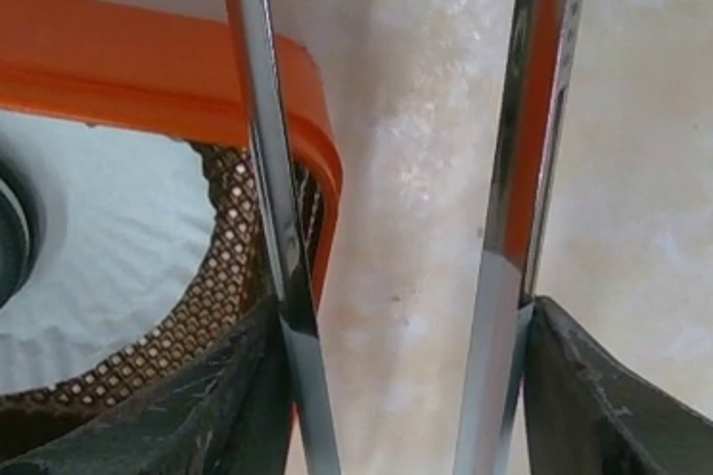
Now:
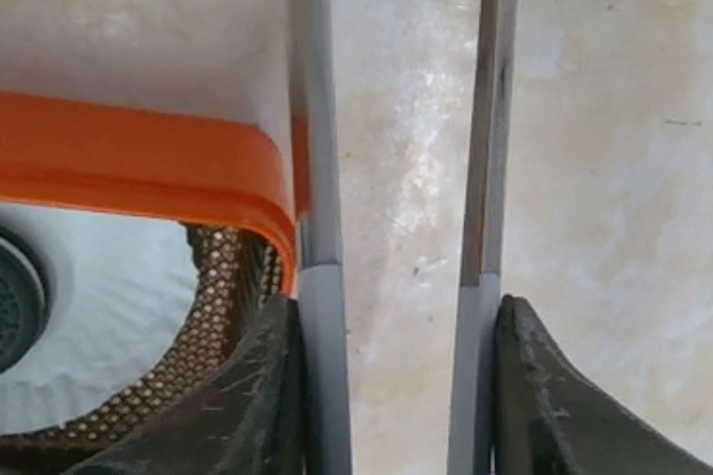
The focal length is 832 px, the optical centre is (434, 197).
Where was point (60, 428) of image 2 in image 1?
[49, 389]
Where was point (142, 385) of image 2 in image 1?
[147, 344]
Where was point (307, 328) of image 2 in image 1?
on the gripper
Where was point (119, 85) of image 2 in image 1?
out of view
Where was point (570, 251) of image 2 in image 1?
[658, 217]
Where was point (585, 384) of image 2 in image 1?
on the gripper
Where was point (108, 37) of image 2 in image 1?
out of view
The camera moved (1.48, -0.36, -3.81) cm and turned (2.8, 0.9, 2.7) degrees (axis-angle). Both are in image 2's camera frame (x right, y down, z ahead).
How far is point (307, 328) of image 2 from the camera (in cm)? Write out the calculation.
Match in image 1: it moves with the camera, so can't triangulate
Depth ≈ 12.2 cm
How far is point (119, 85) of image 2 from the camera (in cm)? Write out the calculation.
Match in image 1: out of view, so can't triangulate
Depth ≈ 21.2 cm
